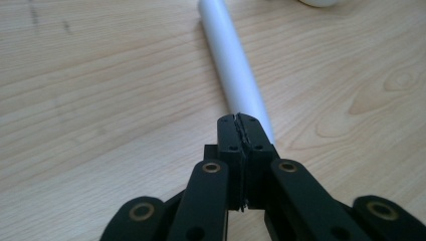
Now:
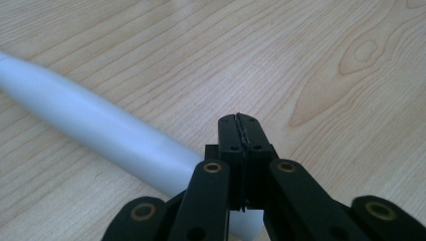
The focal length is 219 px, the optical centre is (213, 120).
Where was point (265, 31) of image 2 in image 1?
[333, 52]
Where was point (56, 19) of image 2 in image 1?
[199, 15]
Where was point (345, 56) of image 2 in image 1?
[388, 79]
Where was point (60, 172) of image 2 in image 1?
[199, 103]
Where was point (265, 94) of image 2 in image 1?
[333, 90]
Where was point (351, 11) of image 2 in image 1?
[393, 52]
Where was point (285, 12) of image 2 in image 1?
[347, 43]
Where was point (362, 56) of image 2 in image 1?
[401, 82]
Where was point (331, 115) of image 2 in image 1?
[378, 113]
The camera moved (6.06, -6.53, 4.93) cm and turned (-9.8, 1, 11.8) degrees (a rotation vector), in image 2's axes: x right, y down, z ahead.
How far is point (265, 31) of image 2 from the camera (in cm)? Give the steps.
Match in image 1: (333, 52)
Lens distortion: small
With the camera's turn undone = (333, 52) rotated by (9.8, -1, -11.8) degrees = (316, -16)
Disparity in x = 316 - 265 = 51 px
Pixels from centre = 316 - 213 = 103 px
Depth = (focal length · move right - pixels from centre · move ahead) / disparity = (219 · 6.06 - 103 · 4.93) / 51 = (1327.14 - 507.79) / 51 = 819.35 / 51 = 16.1 cm
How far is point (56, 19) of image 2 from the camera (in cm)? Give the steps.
Match in image 1: (199, 15)
Lens distortion: small
With the camera's turn undone = (199, 15) rotated by (9.8, -1, -11.8) degrees = (166, -29)
Disparity in x = 166 - 56 = 110 px
Pixels from centre = 166 - 213 = -47 px
Depth = (focal length · move right - pixels from centre · move ahead) / disparity = (219 · 6.06 - (-47) · 4.93) / 110 = (1327.14 - (-231.71)) / 110 = 1558.85 / 110 = 14.2 cm
